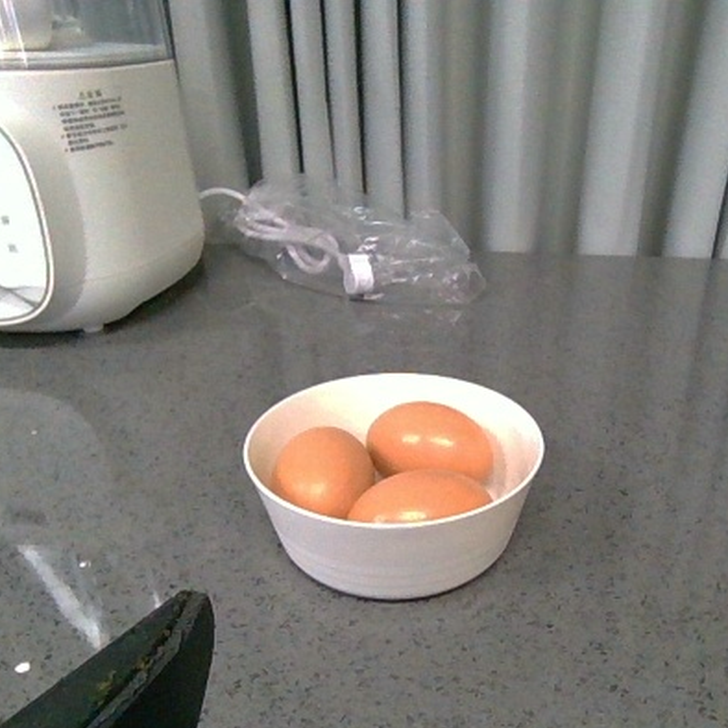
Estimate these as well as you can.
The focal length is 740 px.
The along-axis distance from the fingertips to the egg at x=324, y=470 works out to 17cm.
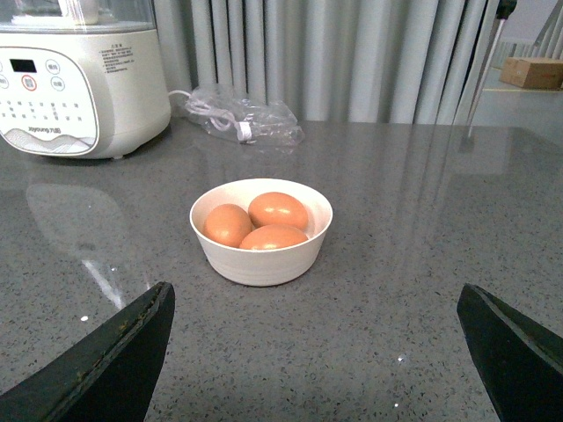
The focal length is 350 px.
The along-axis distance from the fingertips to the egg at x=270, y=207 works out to 20cm.
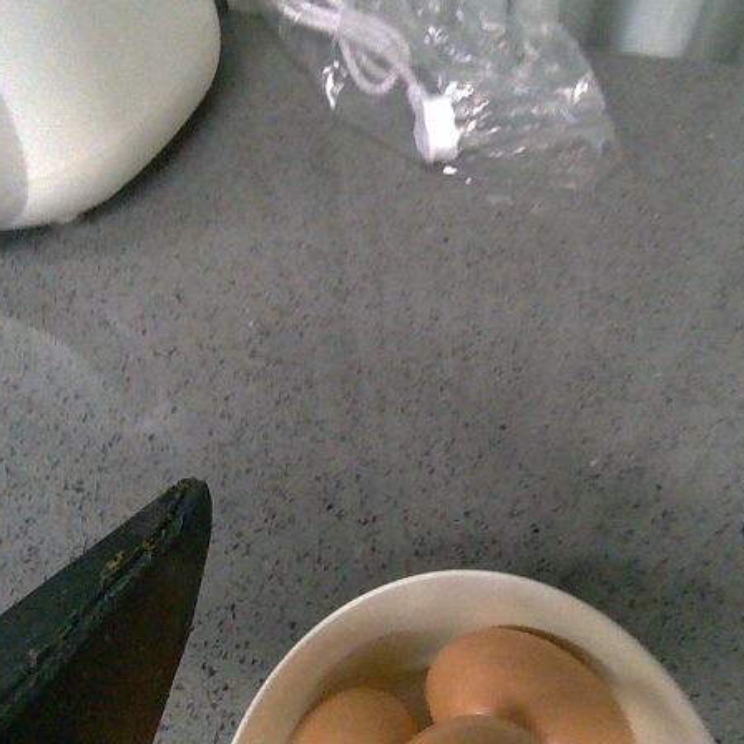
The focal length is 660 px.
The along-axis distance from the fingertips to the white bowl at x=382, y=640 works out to 4cm.
